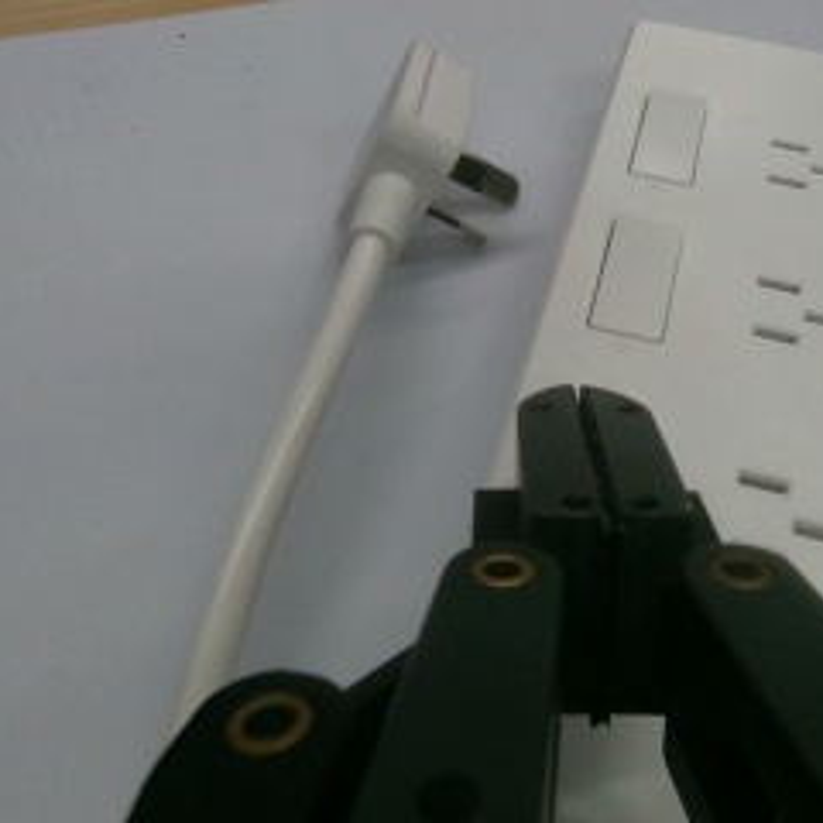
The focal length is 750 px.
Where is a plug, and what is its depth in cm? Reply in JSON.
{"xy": [413, 159], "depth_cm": 15.1}
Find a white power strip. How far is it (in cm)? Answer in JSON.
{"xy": [776, 300], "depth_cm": 14.1}
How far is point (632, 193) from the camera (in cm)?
15.6
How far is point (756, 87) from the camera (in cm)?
17.9
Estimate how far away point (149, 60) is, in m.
0.216
